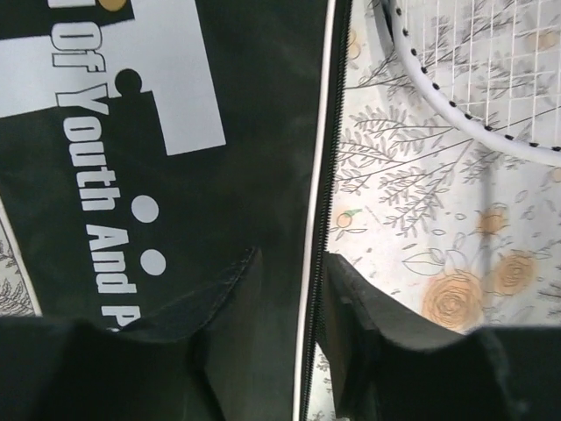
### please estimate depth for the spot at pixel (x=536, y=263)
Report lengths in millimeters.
224 mm

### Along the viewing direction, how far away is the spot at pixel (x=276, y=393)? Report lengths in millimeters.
190 mm

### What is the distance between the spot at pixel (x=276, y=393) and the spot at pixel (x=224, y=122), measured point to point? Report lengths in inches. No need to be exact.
5 in

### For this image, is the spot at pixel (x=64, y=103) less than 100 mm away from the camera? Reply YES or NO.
NO

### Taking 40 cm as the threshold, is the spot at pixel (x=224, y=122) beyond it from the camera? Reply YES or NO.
NO

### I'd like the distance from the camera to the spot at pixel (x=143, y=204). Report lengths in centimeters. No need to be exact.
17 cm

